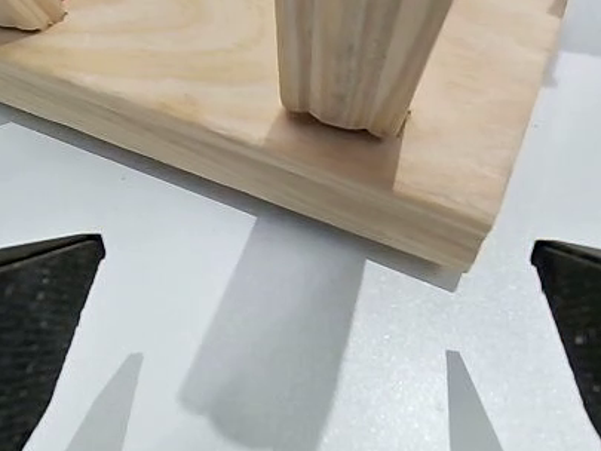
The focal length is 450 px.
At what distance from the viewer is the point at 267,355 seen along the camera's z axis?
137 mm

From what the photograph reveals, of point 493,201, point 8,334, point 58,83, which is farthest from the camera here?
point 58,83

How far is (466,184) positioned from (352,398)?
0.229ft

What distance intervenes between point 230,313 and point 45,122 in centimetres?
12.5

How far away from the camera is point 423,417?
124 millimetres

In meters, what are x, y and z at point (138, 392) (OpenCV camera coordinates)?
(-0.048, 0.050, 0.135)

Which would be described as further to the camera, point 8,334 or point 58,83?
point 58,83

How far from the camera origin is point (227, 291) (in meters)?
0.150

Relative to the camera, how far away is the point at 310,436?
0.408ft

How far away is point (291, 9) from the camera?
0.114 metres

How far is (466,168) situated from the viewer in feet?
0.422

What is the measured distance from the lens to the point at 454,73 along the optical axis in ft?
0.470

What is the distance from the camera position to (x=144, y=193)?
17.4cm

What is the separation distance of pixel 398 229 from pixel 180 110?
0.260 ft

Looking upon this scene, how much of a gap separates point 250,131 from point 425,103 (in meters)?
0.057

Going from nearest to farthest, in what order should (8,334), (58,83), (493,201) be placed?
(8,334), (493,201), (58,83)

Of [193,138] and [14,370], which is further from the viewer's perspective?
[193,138]

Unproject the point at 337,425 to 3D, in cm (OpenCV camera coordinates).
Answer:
(1.1, 5.7, 12.5)

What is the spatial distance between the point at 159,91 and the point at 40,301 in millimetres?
95

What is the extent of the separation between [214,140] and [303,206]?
0.036m

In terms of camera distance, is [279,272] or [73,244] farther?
[279,272]

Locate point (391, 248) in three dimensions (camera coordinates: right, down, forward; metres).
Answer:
(0.031, 0.008, 0.154)

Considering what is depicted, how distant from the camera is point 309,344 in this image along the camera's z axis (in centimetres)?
13.8
